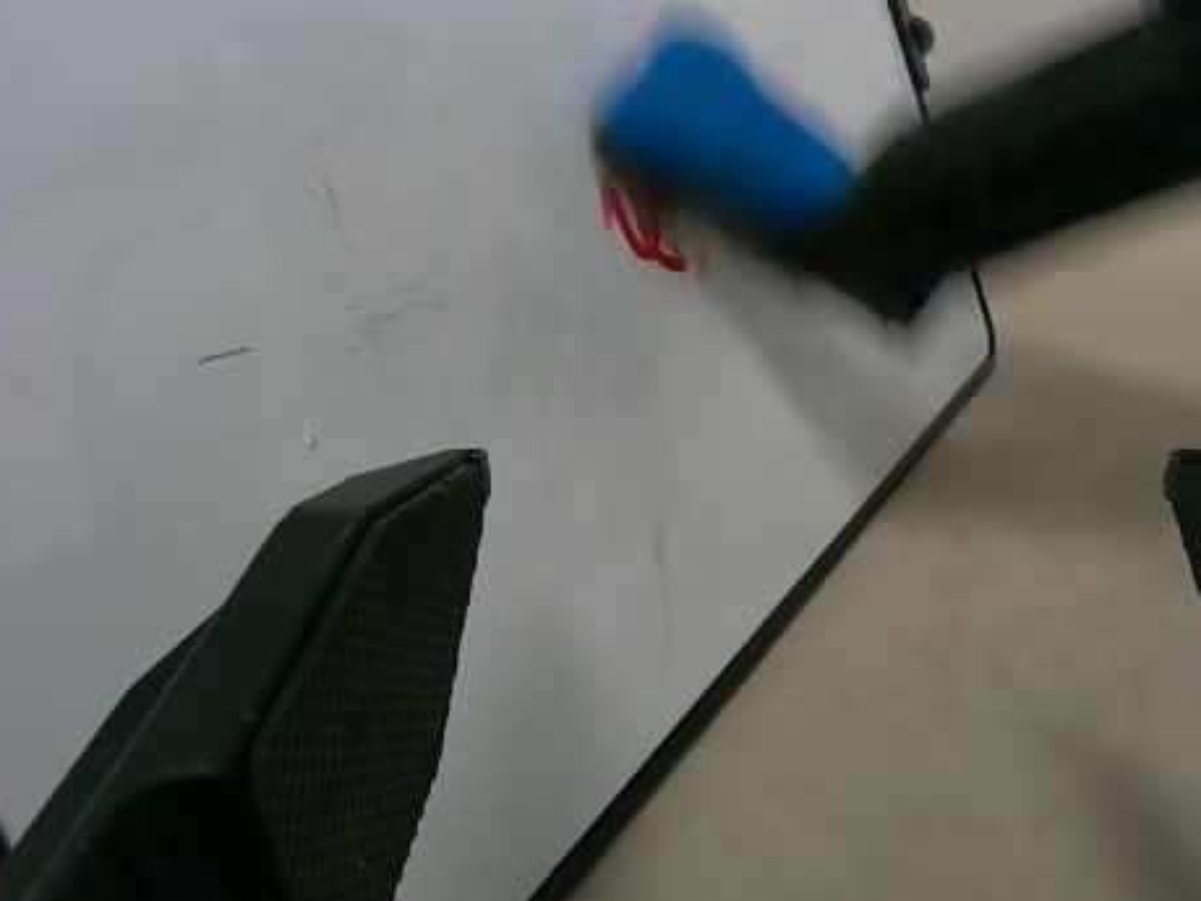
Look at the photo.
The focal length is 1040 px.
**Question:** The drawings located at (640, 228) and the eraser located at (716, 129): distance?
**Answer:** approx. 0.9 inches

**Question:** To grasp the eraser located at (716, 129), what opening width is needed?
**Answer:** approx. 0.9 inches

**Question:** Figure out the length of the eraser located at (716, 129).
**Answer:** approx. 1.6 inches

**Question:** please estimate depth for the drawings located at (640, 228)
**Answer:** approx. 7.0 inches

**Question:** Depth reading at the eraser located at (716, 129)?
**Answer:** approx. 6.7 inches

